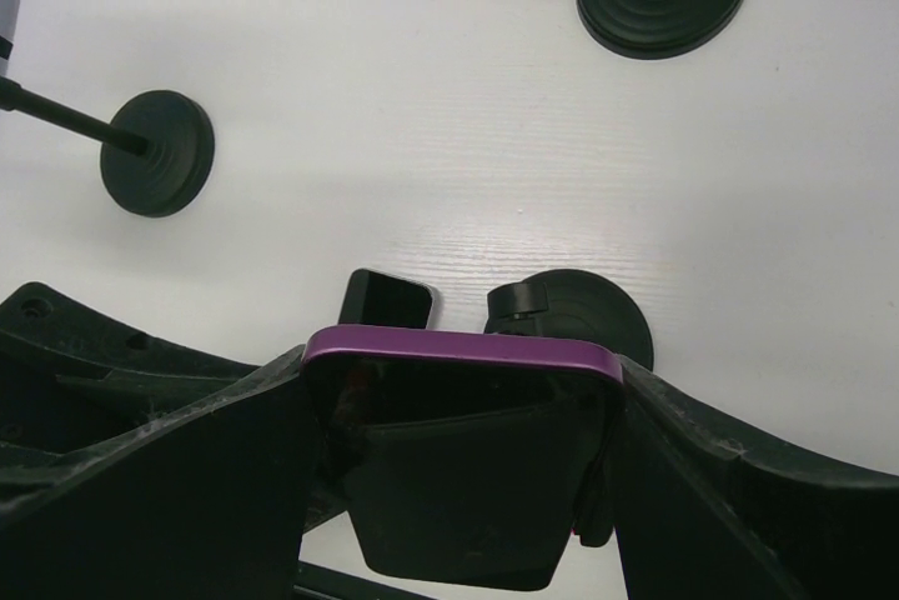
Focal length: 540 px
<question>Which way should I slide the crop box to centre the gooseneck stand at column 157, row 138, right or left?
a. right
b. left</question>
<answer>b. left</answer>
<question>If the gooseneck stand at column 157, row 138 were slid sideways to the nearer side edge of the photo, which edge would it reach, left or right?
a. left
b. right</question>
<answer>a. left</answer>
